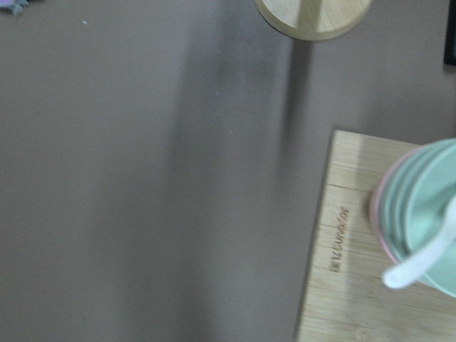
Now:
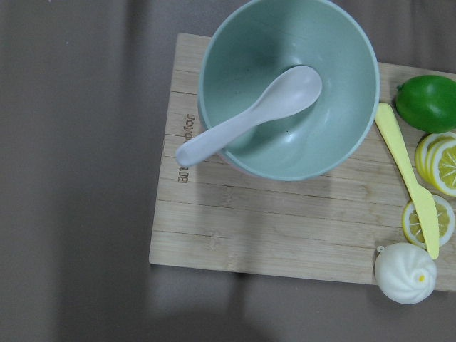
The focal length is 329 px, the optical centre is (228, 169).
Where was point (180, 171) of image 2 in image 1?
[332, 260]
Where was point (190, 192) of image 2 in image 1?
[340, 281]
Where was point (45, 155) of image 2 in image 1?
[207, 234]
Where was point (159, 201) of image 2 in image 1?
[310, 288]
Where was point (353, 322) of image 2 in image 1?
out of view
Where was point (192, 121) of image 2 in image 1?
[346, 213]
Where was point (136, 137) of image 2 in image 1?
[290, 223]
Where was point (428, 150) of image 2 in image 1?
out of view
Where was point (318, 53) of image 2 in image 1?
out of view
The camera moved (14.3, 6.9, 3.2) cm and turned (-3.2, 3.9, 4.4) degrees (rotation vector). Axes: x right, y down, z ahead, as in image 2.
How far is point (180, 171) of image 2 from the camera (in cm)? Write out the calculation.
In image 1: (332, 260)
Lens distortion: small
Without the rotation = (332, 260) rotated by (3.2, -3.9, -4.4) degrees = (312, 232)
Shift in x = 312 - 180 = 132 px
Pixels from centre = 312 - 228 = 84 px
Depth = (focal length * move right - pixels from centre * move ahead) / shift = (329 * 14.3 - 84 * 3.2) / 132 = (4704.7 - 268.8) / 132 = 4435.9 / 132 = 33.6 cm
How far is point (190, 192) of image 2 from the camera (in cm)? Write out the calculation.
In image 1: (340, 281)
Lens distortion: small
Without the rotation = (340, 281) rotated by (3.2, -3.9, -4.4) degrees = (321, 251)
Shift in x = 321 - 190 = 131 px
Pixels from centre = 321 - 228 = 93 px
Depth = (focal length * move right - pixels from centre * move ahead) / shift = (329 * 14.3 - 93 * 3.2) / 131 = (4704.7 - 297.6) / 131 = 4407.1 / 131 = 33.6 cm
